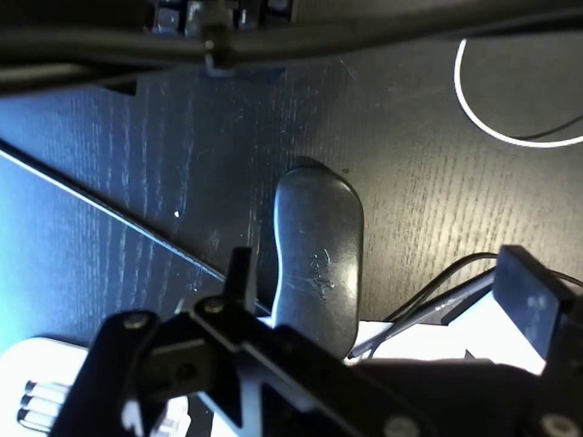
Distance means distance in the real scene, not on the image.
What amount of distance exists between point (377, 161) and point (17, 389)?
373 millimetres

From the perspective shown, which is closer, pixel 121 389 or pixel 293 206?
pixel 121 389

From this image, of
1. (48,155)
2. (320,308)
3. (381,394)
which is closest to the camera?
(381,394)

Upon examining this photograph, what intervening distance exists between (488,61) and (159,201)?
298 mm

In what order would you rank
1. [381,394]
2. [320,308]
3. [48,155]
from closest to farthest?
1. [381,394]
2. [320,308]
3. [48,155]

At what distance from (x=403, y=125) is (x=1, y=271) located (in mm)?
375

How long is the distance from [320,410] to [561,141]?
38.0 centimetres

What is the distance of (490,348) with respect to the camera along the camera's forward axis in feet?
1.29

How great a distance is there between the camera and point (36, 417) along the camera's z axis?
0.39m

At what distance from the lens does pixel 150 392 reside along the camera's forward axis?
0.349 feet

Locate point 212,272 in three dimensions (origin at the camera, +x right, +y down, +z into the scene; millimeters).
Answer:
(-70, 48, 393)

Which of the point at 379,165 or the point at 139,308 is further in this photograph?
the point at 139,308

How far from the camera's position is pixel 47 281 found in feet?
1.31

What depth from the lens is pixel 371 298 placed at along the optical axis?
0.40 metres

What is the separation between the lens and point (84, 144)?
380mm

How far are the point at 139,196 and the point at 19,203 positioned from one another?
0.349 feet

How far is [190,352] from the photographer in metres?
0.11

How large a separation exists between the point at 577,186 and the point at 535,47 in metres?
0.12

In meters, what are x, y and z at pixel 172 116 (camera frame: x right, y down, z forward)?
(-0.100, -0.086, 0.375)

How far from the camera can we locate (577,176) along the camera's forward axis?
14.73 inches

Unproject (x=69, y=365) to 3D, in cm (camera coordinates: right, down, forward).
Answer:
(-20.0, 13.3, 40.3)

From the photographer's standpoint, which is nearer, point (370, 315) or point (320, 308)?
point (320, 308)

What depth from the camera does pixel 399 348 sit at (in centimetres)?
39.4
